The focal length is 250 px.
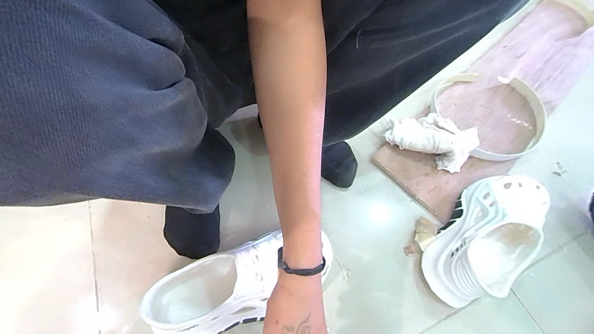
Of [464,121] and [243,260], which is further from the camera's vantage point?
[464,121]

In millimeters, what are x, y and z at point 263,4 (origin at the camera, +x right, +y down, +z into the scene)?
(-27, -128, 199)

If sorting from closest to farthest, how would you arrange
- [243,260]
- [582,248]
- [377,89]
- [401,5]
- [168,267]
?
[401,5], [377,89], [243,260], [168,267], [582,248]

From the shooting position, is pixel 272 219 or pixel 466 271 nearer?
pixel 466 271

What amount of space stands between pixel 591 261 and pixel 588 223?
0.07 metres

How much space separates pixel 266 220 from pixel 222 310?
15.9cm

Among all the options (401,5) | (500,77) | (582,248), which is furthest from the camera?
(500,77)

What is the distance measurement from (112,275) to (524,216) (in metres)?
0.63

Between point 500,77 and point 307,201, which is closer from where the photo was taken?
point 307,201

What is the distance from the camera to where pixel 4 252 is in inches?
16.33

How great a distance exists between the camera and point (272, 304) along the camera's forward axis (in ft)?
0.69

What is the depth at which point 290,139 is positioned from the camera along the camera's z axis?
0.21 m

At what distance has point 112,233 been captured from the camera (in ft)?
1.38

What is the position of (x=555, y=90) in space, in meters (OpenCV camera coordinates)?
(0.633, -0.187, 0.617)

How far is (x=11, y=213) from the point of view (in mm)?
430

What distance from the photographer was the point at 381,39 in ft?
0.74

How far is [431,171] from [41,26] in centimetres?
55.0

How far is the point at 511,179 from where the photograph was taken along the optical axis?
0.43 meters

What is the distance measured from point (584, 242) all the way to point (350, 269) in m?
0.42

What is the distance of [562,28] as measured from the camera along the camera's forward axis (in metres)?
0.70

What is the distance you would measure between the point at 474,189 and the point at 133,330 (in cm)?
58.7

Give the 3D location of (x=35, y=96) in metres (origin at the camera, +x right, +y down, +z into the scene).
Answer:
(-0.124, -0.034, 0.120)

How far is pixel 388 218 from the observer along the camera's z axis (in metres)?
0.46
